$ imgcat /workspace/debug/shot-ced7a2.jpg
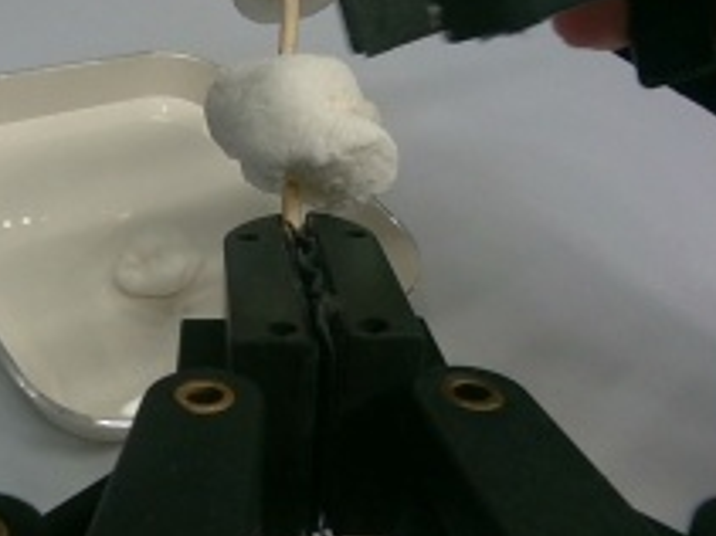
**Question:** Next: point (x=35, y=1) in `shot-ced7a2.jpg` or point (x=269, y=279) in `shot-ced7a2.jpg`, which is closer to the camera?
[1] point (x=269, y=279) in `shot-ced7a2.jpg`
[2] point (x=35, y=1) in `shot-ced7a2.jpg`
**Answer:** 1

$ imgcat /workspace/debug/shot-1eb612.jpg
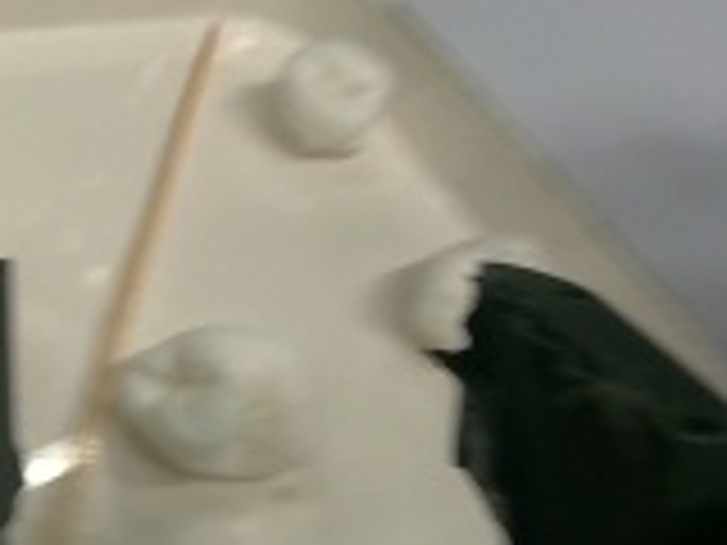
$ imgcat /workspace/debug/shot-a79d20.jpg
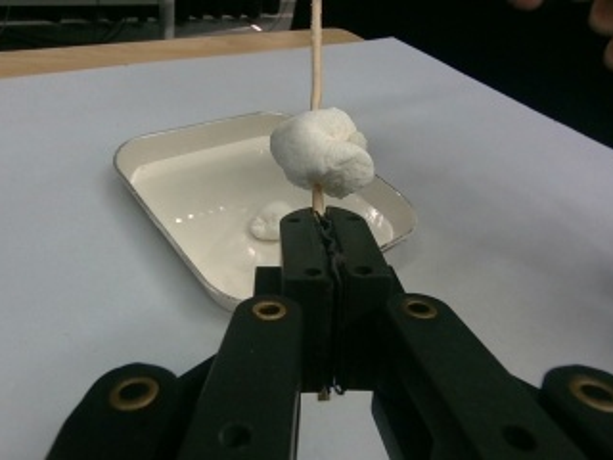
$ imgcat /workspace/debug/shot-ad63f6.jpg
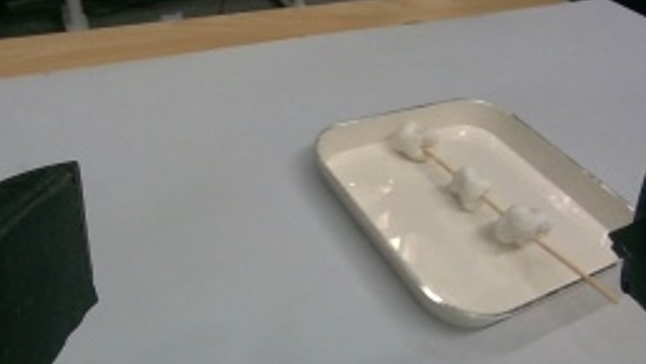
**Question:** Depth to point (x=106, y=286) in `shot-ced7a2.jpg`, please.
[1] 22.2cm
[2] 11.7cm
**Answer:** 1

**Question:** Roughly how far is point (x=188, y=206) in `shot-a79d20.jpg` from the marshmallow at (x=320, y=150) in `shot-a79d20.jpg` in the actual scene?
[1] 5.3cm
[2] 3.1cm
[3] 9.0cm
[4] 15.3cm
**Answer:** 4

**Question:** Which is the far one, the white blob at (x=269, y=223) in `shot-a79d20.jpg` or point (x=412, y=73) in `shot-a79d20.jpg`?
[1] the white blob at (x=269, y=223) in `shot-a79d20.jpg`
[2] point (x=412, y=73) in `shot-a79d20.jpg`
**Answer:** 2

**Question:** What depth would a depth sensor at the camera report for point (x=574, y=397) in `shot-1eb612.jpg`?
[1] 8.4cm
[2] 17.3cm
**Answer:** 1

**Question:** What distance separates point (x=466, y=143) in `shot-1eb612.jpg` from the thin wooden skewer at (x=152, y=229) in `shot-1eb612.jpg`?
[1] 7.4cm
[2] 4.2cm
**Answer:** 1

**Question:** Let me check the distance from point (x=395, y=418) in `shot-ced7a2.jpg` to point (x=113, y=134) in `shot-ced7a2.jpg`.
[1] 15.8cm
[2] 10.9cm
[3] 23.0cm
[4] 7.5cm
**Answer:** 3

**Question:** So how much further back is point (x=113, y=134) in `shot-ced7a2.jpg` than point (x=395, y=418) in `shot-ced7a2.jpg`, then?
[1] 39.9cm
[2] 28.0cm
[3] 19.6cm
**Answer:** 3

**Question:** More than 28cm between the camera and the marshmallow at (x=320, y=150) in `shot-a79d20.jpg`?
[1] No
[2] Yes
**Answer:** 1

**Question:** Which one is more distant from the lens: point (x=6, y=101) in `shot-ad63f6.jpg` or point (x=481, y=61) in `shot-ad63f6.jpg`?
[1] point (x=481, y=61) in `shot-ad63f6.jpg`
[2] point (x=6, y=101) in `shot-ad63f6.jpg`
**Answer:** 1

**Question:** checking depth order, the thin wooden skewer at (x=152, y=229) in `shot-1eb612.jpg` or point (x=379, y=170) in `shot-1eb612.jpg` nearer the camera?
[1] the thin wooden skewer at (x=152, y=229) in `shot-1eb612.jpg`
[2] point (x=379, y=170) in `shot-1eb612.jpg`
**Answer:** 1

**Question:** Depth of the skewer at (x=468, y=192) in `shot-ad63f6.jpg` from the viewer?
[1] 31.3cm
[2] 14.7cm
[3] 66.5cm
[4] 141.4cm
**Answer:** 1

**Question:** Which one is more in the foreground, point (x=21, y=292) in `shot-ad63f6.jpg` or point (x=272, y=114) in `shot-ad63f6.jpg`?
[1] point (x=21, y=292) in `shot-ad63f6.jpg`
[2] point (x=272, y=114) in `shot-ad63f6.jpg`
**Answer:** 1

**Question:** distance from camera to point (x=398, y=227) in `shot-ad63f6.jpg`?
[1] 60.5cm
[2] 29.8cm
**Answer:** 2

